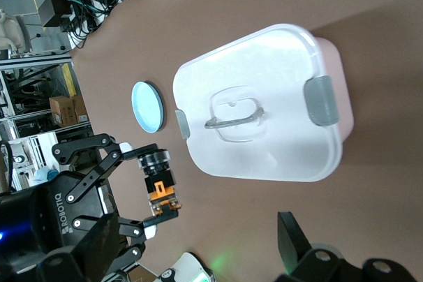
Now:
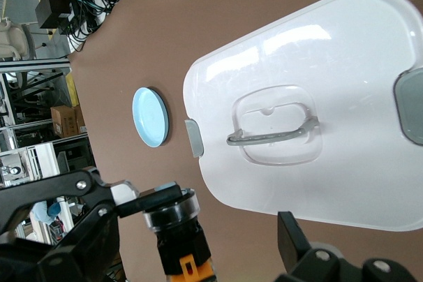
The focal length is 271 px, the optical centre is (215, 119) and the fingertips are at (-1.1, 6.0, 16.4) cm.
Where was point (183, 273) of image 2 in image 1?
[157, 191]
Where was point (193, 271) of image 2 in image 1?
[162, 190]
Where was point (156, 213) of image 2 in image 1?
[143, 158]
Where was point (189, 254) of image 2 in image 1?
[160, 180]
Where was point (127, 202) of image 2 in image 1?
[127, 151]
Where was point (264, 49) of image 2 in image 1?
[228, 60]
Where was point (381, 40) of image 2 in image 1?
[295, 59]
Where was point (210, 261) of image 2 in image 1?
[173, 187]
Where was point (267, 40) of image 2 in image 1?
[230, 54]
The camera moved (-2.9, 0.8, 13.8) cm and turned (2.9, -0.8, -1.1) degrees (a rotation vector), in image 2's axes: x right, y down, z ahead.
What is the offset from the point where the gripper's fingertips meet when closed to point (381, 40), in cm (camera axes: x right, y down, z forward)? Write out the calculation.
Match in image 1: (295, 59)
Lens distortion: small
With the camera's turn undone = (295, 59) rotated by (-2.9, 0.8, 1.1) degrees = (299, 75)
Parallax in x = 299 - 381 = -82 px
Pixels from centre = 299 - 215 = 84 px
Depth = (focal length * move right - pixels from centre * move ahead) / parallax = (271 * (-2.9) - 84 * 13.8) / (-82) = (-785.9 - 1159.2) / (-82) = -1945.1 / (-82) = 23.7 cm
Right of the camera = (x - centre x) * depth / focal length = (381 - 215) * 23.7 / 271 = 14.5 cm
Down from the camera = (y - centre y) * depth / focal length = (40 - 119) * 23.7 / 271 = -6.9 cm
From the fingertips = (right, down, depth) - fingertips = (14.5, -6.9, 23.7) - (-1.1, 6.0, 16.4) = (15.6, -12.9, 7.3) cm
Between the fingers? no
